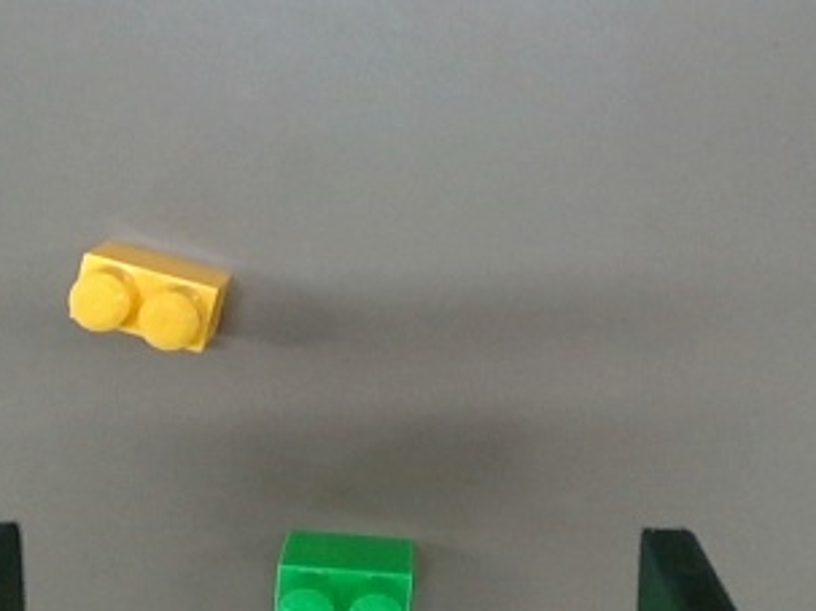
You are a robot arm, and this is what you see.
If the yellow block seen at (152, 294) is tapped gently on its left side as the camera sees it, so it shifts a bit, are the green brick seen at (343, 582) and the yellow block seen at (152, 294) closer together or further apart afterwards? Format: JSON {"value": "closer together"}
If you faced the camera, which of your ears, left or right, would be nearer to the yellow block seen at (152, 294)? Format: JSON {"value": "right"}
